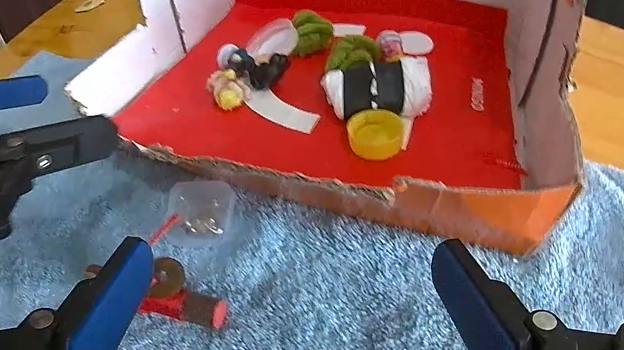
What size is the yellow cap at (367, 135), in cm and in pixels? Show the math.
Physical size ≈ 3.0 cm
Edge pixels: (348, 135), (403, 135)
Size in the image = 403 - 348 = 55 px
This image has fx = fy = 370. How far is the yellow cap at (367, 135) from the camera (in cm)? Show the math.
Depth = focal length × physical size / size in the image = 370 × 3.0 / 55 = 20.2 cm
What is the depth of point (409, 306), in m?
0.14
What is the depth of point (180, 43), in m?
0.30
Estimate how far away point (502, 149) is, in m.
0.18
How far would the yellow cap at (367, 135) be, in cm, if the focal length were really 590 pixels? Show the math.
Depth = focal length × physical size / size in the image = 590 × 3.0 / 55 = 32.2 cm
